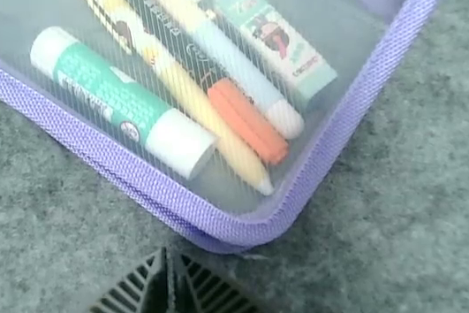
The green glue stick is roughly twenty millimetres across.
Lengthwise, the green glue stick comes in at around eighty-four millimetres.
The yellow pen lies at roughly one hundred sixty-nine millimetres from the camera.
